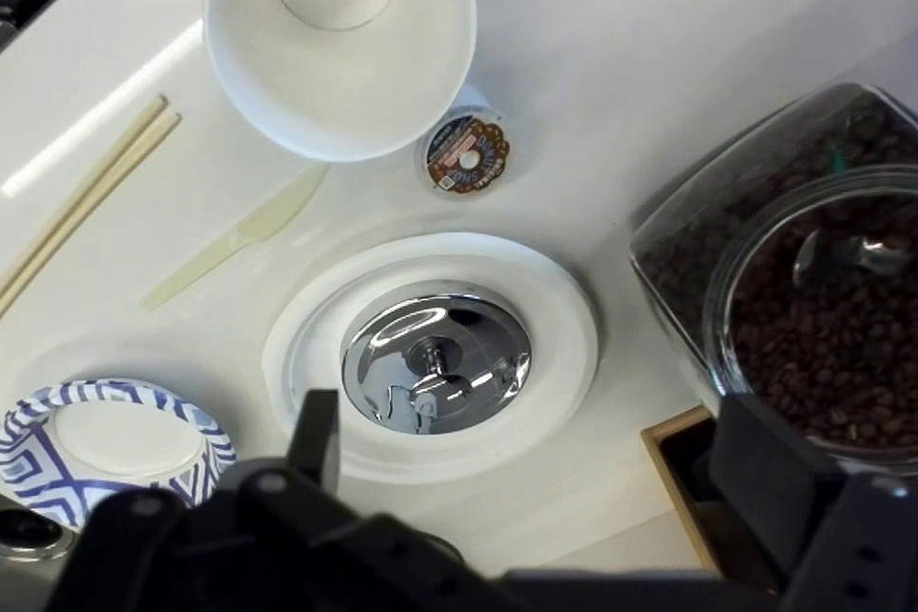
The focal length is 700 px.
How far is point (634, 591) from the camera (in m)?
0.093
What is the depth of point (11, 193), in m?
0.376
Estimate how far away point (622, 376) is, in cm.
51.0
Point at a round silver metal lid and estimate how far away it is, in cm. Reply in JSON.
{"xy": [437, 360], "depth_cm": 47.7}
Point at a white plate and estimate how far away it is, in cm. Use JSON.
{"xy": [390, 456], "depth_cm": 53.5}
